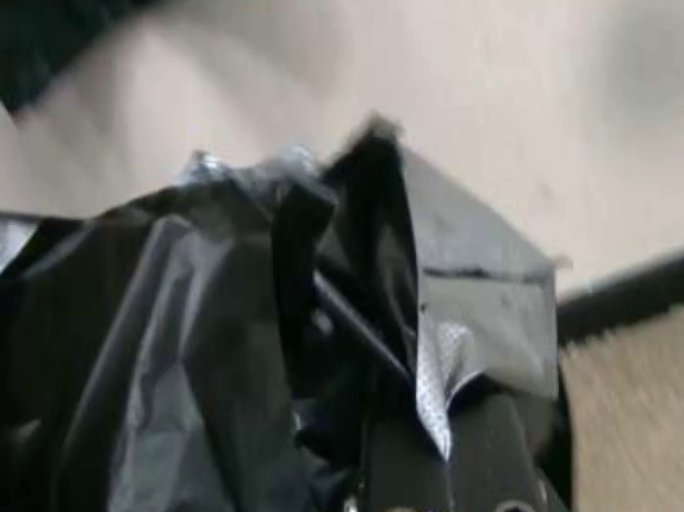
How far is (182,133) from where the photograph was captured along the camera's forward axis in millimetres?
506

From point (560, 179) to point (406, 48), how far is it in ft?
0.545

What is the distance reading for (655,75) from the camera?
0.467 meters

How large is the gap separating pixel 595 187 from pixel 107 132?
0.425 metres

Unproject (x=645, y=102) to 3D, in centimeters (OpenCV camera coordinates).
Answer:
(25.6, -9.7, 47.7)

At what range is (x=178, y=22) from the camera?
46.6cm

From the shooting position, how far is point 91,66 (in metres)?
0.483

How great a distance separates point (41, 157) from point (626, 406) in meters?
0.549

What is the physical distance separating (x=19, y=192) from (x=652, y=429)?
22.98 inches

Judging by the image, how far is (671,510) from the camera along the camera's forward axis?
44.1 cm

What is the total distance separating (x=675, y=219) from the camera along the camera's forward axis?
1.718 feet

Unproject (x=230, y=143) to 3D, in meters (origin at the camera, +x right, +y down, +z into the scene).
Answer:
(-0.093, -0.071, 0.509)

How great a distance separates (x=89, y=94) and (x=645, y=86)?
455 millimetres

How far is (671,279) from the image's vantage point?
0.547 m

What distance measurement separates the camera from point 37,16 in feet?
1.343

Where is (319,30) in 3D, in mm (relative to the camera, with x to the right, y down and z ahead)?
(-16, -131, 467)

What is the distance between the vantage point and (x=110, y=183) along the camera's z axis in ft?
1.733

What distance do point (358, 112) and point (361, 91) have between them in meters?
0.014
